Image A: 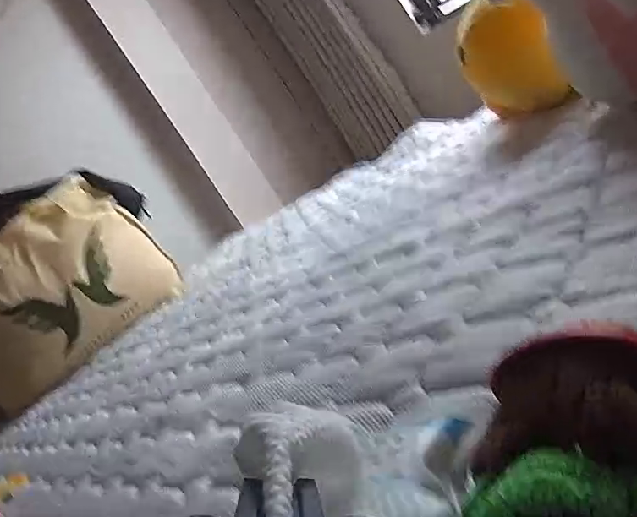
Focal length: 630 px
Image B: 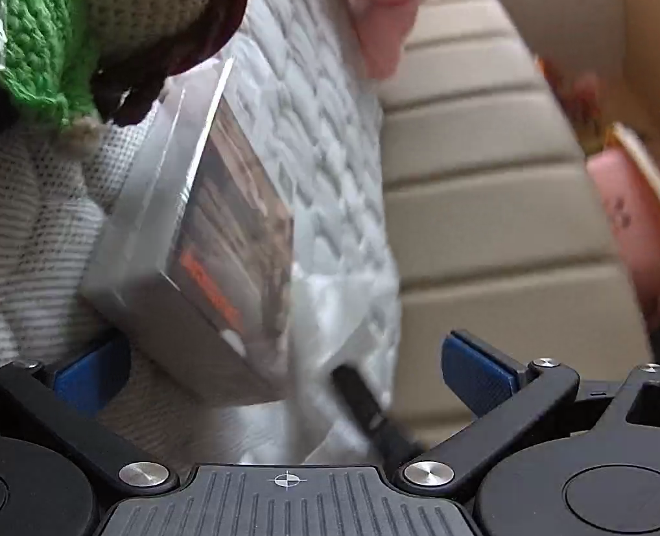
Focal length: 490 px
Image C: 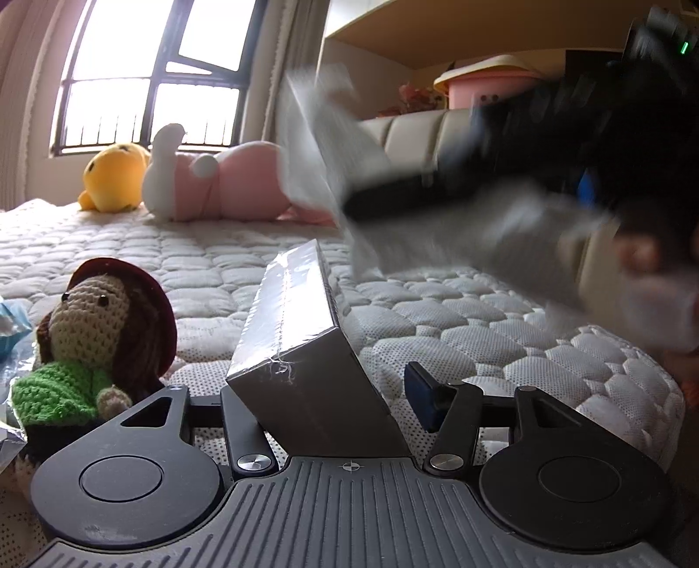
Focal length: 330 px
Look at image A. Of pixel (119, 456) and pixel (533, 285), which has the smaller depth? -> Pixel (533, 285).
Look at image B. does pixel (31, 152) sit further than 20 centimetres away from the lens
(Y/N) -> N.
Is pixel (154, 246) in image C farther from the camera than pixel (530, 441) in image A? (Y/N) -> Y.
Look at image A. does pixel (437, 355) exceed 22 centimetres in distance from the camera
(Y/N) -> Y.
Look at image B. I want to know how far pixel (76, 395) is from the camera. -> About 9.6 centimetres.
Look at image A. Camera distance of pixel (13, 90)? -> About 171.1 centimetres.
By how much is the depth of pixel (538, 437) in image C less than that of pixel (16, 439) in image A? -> 90.5 centimetres.
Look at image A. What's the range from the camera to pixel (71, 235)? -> About 126.8 centimetres.
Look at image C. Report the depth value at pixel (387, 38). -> About 113.9 centimetres.
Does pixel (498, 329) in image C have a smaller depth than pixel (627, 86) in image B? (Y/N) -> Y.
